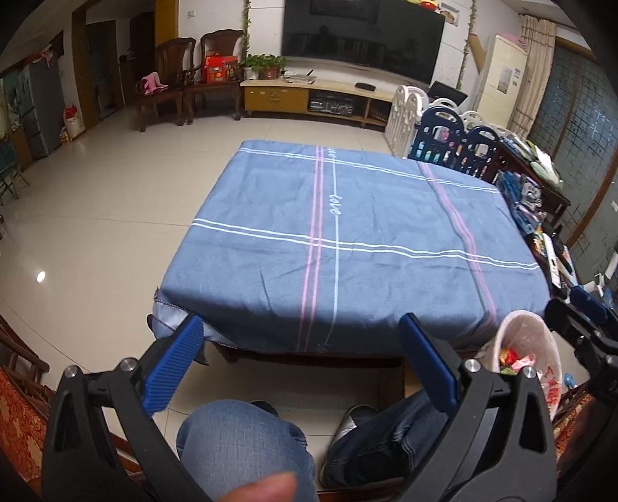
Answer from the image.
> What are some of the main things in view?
There is a cloth-covered table, a television, a low cabinet, wooden chairs, a potted plant, a bin and a person's legs.
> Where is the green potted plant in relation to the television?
The plant sits on the low cabinet, to the left of the television.
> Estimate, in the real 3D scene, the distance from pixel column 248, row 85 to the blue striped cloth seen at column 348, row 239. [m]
2.15 meters
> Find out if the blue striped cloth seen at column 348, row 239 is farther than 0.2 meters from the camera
Yes
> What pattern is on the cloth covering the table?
Pink and white crossing stripes
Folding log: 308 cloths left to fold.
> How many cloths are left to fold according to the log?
There are 308 cloths left to fold.
